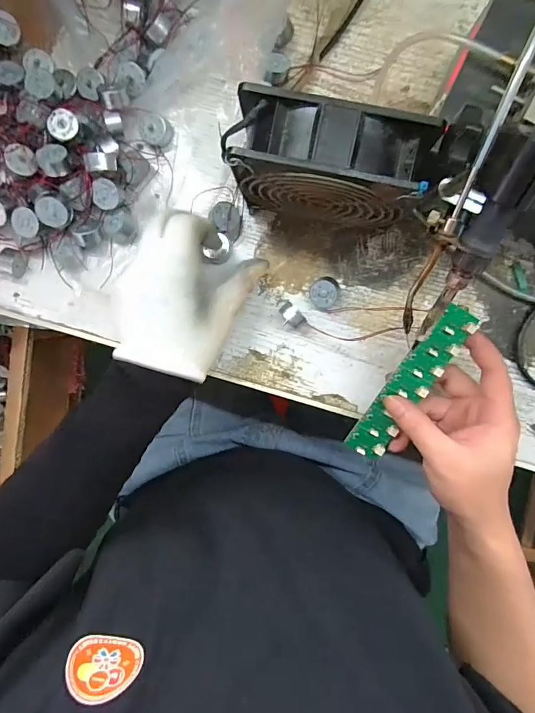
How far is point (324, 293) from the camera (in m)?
0.334
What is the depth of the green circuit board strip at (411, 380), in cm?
31.4
